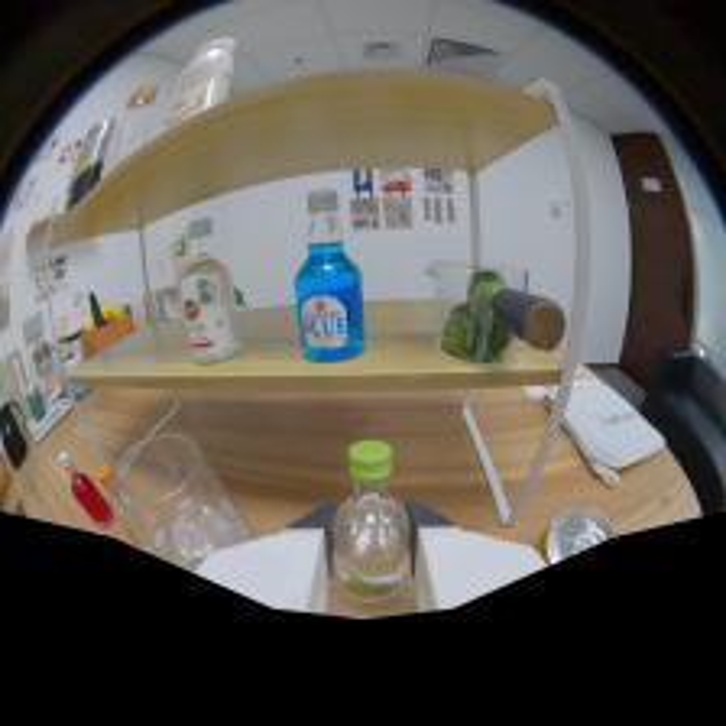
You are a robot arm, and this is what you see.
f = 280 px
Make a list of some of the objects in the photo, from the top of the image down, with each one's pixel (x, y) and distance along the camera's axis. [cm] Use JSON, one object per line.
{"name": "white bottle", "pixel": [176, 247], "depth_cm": 114.6}
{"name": "blue liquid bottle", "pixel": [328, 286], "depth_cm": 14.5}
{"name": "clear glass bottle", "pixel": [205, 286], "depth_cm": 15.3}
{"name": "glass pitcher", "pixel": [465, 328], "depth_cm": 14.4}
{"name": "glass pitcher", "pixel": [166, 494], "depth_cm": 14.0}

